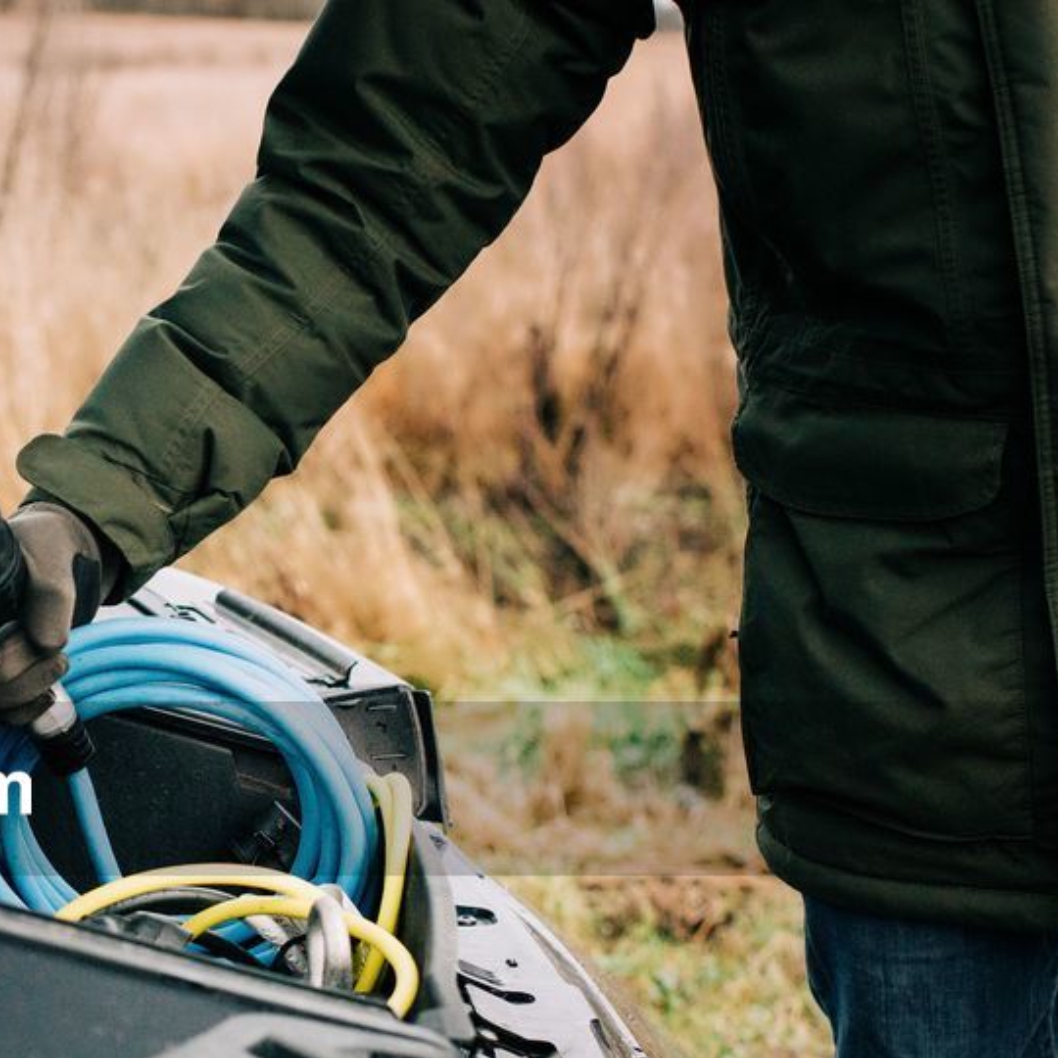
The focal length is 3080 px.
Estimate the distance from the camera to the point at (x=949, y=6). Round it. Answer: 1.8 m
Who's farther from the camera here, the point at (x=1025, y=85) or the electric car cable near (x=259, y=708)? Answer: The electric car cable near (x=259, y=708)
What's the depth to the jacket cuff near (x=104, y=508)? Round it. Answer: 2.0 m
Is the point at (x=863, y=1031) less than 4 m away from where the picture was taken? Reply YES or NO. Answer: YES
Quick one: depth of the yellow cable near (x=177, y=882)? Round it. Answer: 2.0 m
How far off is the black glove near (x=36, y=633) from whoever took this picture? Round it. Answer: 1.9 m
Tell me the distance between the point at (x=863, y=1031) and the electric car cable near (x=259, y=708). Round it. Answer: 0.5 m
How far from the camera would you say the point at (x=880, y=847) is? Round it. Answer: 2.0 m
